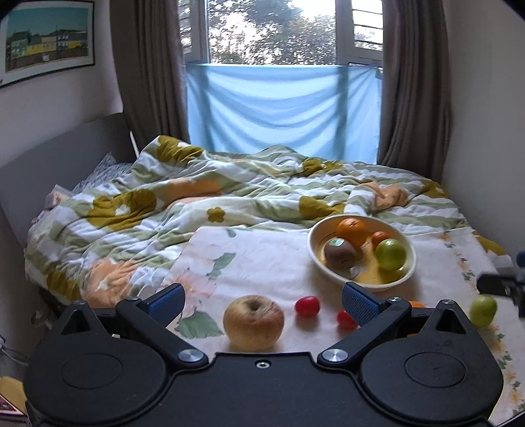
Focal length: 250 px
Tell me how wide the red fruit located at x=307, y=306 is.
0.034 metres wide.
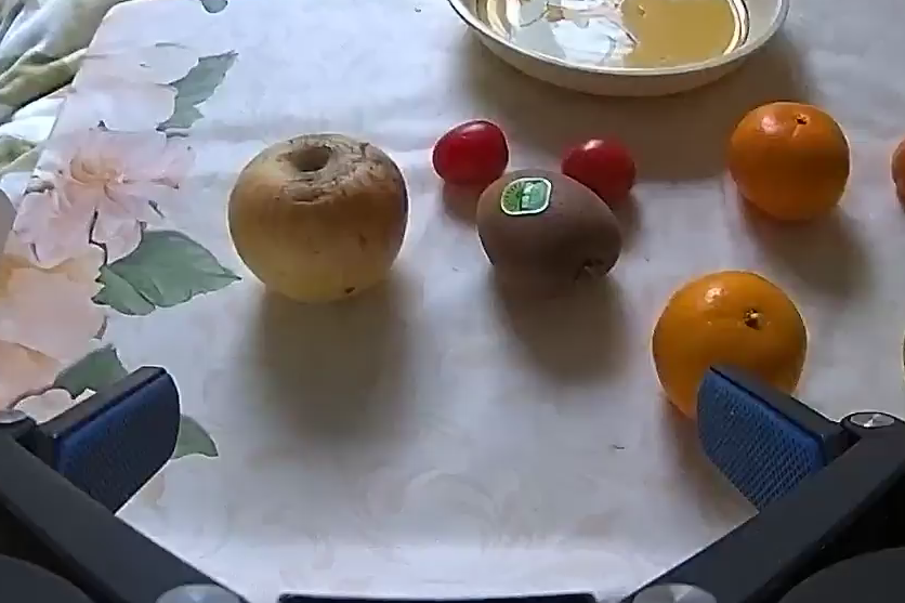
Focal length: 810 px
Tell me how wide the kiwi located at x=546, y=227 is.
0.056 metres wide.
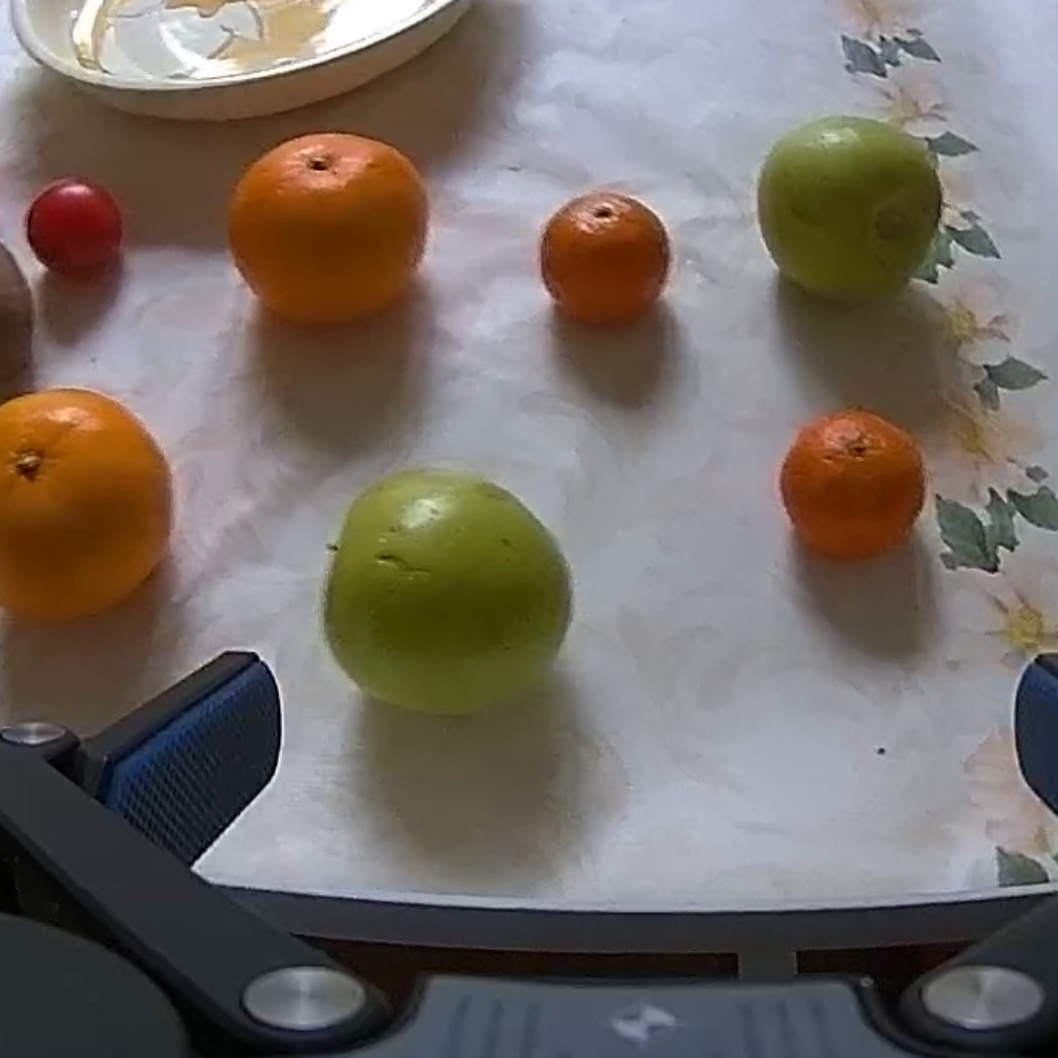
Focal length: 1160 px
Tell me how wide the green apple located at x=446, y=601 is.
0.052 metres wide.
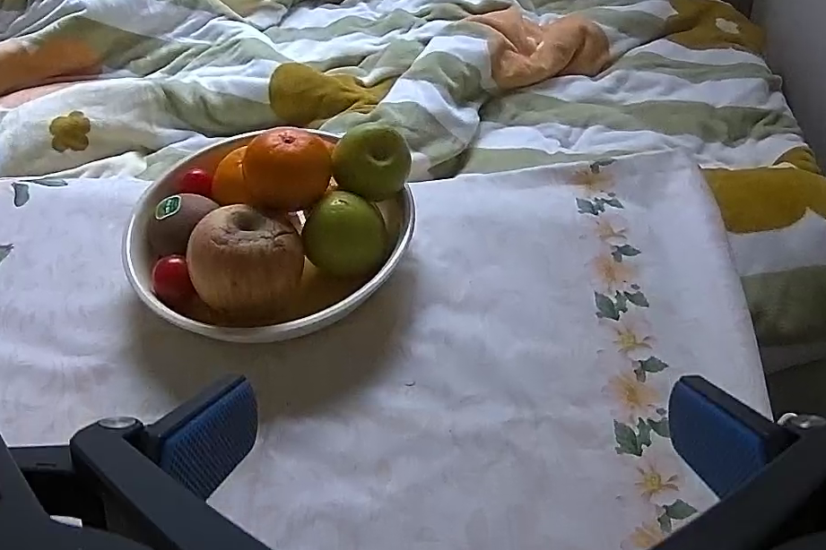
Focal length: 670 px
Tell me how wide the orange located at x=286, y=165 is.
0.056 metres wide.
